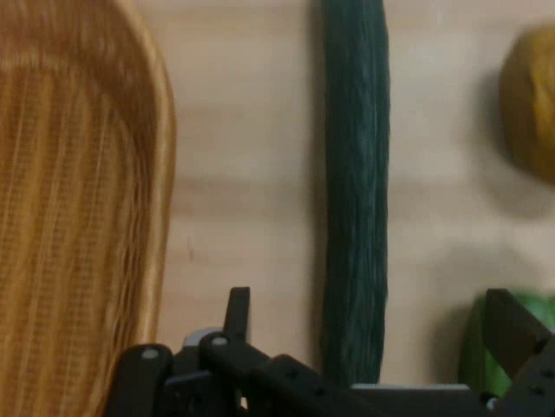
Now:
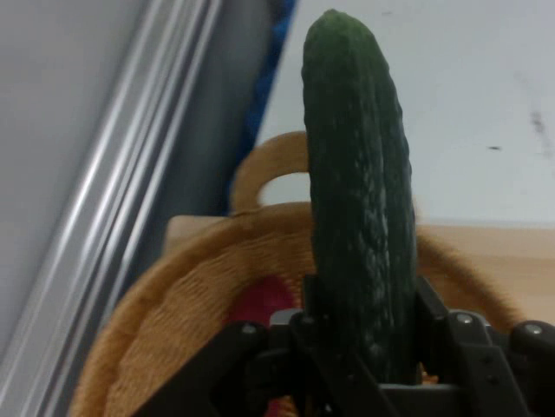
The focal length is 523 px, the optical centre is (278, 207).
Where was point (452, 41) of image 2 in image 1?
out of view
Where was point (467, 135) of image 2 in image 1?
out of view
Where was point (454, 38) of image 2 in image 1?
out of view
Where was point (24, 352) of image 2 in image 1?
out of view
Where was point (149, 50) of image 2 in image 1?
out of view
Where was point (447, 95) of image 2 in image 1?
out of view
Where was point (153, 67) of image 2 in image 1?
out of view
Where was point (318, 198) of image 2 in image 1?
moved
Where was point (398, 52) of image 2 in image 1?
out of view
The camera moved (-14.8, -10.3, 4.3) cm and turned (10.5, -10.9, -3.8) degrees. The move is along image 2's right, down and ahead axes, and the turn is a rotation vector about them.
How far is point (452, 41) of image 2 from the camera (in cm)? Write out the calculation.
In image 1: out of view, so can't triangulate
Depth ≈ 45.1 cm
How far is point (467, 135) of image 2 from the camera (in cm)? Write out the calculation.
In image 1: out of view, so can't triangulate
Depth ≈ 41.2 cm
